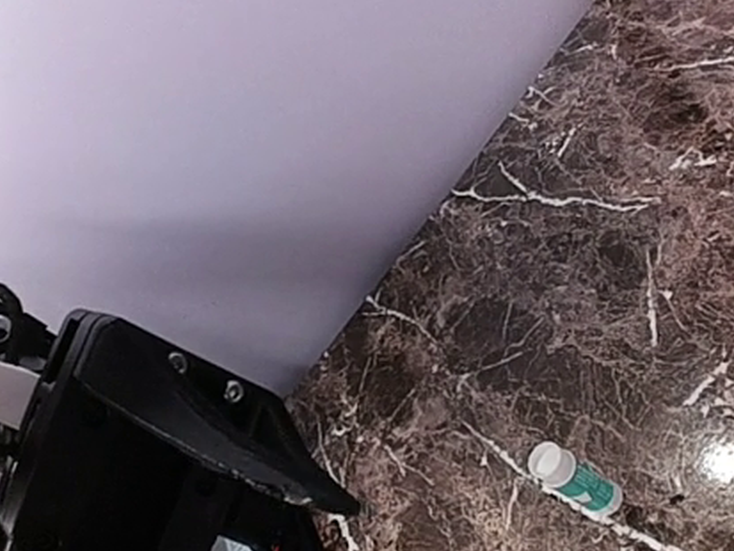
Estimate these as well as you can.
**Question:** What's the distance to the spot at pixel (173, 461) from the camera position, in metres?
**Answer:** 0.171 metres

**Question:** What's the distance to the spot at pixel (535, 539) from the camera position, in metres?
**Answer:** 0.379 metres

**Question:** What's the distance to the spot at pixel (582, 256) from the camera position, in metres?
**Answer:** 0.495 metres

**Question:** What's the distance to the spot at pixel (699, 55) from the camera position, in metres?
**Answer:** 0.500 metres

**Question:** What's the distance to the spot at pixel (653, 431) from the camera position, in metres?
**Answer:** 0.359 metres

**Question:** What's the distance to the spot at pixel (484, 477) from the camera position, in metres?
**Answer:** 0.444 metres

